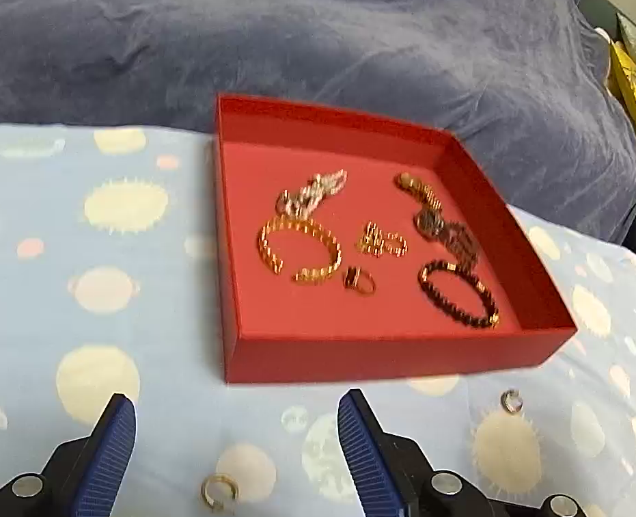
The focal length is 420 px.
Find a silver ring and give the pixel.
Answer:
(512, 400)

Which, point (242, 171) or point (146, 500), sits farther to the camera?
point (242, 171)

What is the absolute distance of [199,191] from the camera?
0.314 m

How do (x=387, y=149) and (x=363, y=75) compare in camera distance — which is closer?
(x=387, y=149)

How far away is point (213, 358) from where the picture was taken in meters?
0.222

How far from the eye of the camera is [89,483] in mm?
66

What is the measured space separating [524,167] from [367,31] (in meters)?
0.456

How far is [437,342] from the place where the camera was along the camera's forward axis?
220 mm

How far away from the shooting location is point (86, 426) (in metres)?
0.171

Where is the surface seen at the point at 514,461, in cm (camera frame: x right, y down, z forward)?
(13.5, 12.6, 23.3)

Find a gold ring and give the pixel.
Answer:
(220, 492)

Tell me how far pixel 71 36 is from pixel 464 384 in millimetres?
804

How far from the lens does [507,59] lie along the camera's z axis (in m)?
0.994

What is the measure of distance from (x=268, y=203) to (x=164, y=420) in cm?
18.7

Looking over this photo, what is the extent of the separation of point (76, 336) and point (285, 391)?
120mm

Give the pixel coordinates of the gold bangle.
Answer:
(300, 252)

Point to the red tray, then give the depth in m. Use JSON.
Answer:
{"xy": [394, 361], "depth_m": 0.226}

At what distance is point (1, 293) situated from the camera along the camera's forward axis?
0.201 meters

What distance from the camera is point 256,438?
19.8 cm

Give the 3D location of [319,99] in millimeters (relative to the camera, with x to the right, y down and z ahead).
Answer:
(11, -296, 755)

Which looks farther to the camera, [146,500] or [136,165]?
[136,165]
